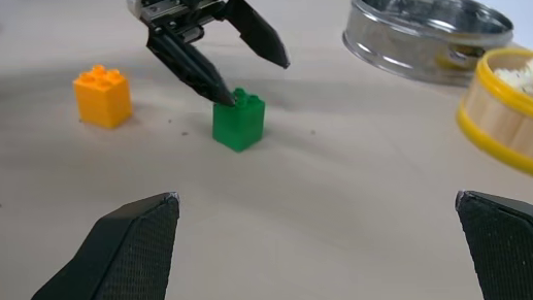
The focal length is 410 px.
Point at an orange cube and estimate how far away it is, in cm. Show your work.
Location: (100, 89)
Edge pixels: (97, 65), (108, 128)
Size in the image = sqrt((108 - 97)^2 + (128 - 65)^2) = 64 px
Actual size: about 5.1 cm
Distance from the camera = focal length * actual size / size in the image = 410 * 5.1 / 64 = 32.7 cm
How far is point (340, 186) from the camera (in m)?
0.313
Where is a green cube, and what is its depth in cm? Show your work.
Location: (239, 123)
Edge pixels: (235, 151), (241, 89)
Size in the image = sqrt((241 - 235)^2 + (151 - 89)^2) = 62 px
Actual size: about 4.9 cm
Distance from the camera = focal length * actual size / size in the image = 410 * 4.9 / 62 = 32.4 cm
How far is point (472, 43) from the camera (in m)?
0.496
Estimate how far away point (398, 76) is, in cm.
50.5
